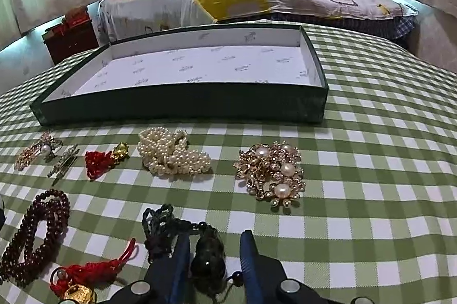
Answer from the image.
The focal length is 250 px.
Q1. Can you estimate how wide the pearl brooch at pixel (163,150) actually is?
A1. Roughly 0.043 meters

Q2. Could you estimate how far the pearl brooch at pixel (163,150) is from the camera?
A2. Roughly 0.166 meters

